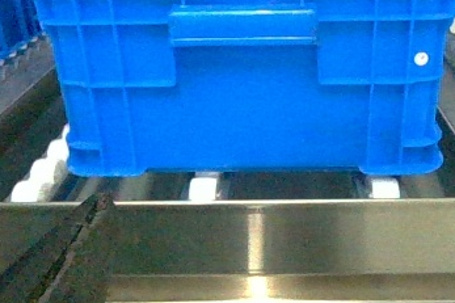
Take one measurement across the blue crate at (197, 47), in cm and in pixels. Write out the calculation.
Physical size ≈ 28.8 cm
Opposite edges: (54, 48), (444, 46)
Apparent size = √((444 - 54)² + (48 - 46)²) = 390 px
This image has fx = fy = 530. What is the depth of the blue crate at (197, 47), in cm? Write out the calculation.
Depth = focal length · physical size / apparent size = 530 · 28.8 / 390 = 39.1 cm
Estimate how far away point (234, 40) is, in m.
0.365
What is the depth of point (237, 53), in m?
0.386
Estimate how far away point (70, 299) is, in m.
0.079
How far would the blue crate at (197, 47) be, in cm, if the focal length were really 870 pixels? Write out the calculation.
Depth = focal length · physical size / apparent size = 870 · 28.8 / 390 = 64.2 cm
